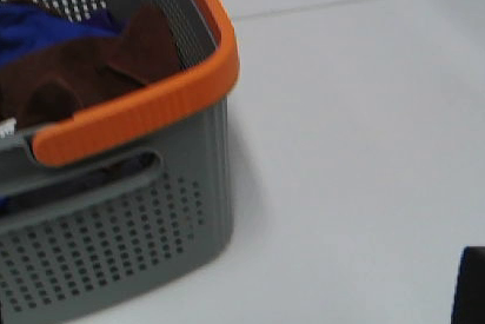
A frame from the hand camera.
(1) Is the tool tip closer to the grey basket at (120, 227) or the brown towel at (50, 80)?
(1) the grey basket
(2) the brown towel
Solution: 1
